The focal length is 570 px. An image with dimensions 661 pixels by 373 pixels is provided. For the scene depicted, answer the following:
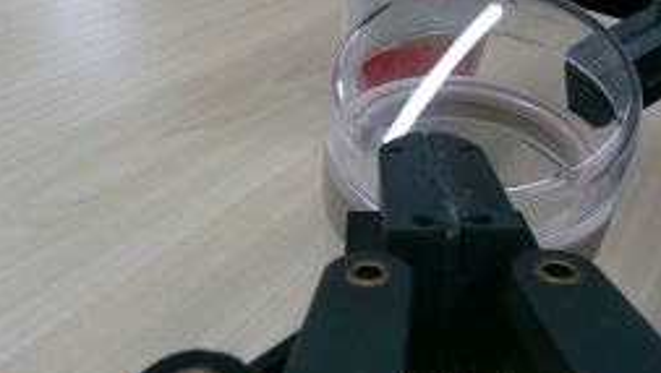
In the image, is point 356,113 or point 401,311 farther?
point 356,113

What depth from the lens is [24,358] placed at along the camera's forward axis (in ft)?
0.69

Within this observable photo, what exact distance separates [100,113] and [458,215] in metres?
0.29

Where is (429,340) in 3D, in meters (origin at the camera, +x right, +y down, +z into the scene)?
(0.014, 0.022, 0.081)

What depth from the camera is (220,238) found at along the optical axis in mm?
254

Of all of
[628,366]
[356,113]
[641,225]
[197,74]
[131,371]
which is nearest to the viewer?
[628,366]

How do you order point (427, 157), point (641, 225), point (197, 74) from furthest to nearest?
point (197, 74)
point (641, 225)
point (427, 157)

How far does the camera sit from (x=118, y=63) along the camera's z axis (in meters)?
0.37

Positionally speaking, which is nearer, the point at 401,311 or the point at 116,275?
the point at 401,311

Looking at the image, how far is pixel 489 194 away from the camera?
0.290ft

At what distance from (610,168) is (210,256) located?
17.0 cm

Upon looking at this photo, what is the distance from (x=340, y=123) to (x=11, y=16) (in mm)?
377

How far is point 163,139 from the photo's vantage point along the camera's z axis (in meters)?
0.31

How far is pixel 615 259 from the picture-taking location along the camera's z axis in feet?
0.81

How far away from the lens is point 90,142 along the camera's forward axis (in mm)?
305

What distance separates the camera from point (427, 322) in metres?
0.08

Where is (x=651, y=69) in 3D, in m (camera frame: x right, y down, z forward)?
(0.098, -0.036, 0.162)

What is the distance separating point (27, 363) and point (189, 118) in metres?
0.15

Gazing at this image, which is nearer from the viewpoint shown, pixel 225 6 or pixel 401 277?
pixel 401 277

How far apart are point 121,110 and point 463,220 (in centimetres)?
28.7

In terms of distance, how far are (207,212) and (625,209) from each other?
203 mm

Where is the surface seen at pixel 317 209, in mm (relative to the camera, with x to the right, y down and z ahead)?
(-5, 11, 269)

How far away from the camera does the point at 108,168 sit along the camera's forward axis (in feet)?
0.95
